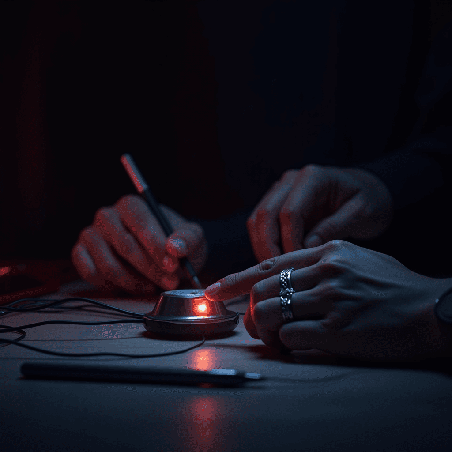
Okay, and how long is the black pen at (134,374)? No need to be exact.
Around 12 centimeters, longest side.

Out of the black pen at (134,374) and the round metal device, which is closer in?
The black pen.

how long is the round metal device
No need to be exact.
6 centimeters.

